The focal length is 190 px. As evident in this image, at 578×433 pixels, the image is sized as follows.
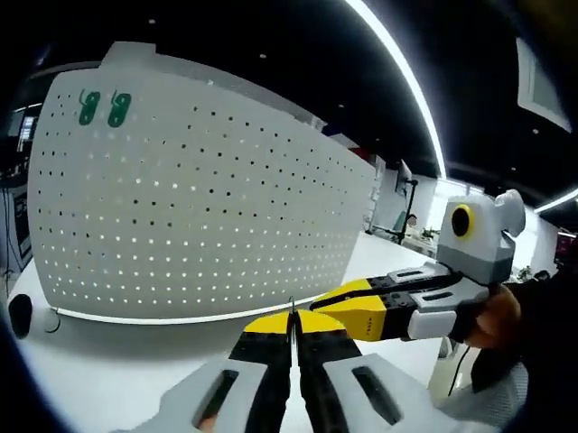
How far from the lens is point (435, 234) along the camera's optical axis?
9.856ft

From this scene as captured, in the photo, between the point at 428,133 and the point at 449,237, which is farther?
the point at 428,133

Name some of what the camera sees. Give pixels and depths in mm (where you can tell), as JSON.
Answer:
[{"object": "white table", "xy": [107, 371]}, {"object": "white pegboard mounting plate", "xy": [198, 199], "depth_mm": 233}]

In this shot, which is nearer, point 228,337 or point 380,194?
point 228,337

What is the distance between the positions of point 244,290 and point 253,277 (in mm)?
31

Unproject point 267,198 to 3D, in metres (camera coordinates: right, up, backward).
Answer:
(-0.036, 0.037, -0.298)

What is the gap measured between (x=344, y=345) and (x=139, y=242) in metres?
0.259

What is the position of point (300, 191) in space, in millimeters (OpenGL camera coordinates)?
(17, 53, -336)

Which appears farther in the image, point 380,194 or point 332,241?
point 380,194

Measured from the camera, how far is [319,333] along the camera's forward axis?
7.6 centimetres

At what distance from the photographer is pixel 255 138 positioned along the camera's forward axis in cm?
25.4

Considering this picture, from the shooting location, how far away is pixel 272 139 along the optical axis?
27.1 cm

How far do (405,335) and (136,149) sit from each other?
0.315 m

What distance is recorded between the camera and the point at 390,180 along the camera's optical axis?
193.67 inches

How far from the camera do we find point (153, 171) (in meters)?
0.185

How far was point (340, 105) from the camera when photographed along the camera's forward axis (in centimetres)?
285.3

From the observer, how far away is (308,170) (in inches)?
12.98

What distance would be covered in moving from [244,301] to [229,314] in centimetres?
4.3
